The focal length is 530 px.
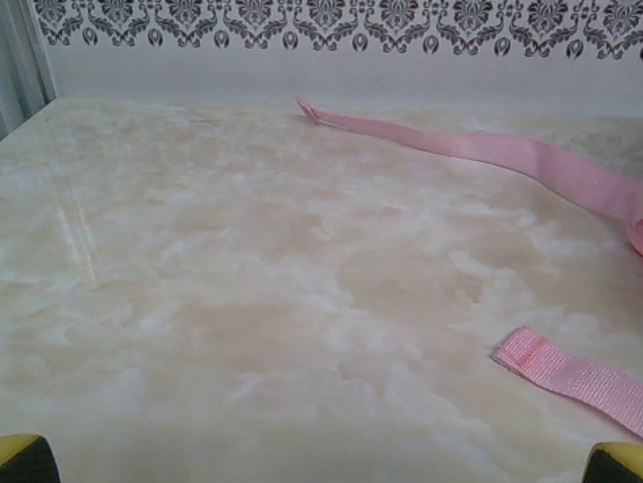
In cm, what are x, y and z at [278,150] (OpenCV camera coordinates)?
(-3.1, -6.5, 38.7)

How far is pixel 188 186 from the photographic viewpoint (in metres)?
0.34

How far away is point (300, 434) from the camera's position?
0.19 m

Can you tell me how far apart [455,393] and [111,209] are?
226 millimetres

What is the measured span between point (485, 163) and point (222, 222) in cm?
18.8

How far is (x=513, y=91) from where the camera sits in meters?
0.47

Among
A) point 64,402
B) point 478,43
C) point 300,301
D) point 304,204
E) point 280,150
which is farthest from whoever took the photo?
point 478,43

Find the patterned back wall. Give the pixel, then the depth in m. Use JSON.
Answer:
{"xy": [362, 4], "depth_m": 0.445}

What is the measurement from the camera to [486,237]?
0.30m

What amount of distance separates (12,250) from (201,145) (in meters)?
0.15

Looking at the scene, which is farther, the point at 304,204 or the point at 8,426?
the point at 304,204

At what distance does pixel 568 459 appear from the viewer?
0.603 feet

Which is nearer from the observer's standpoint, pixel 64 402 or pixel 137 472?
pixel 137 472

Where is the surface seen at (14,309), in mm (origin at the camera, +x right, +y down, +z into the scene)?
(-145, 32, 245)

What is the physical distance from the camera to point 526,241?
0.30 meters

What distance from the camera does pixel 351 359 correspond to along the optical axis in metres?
0.22

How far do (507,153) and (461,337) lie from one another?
174 millimetres

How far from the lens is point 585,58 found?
454mm
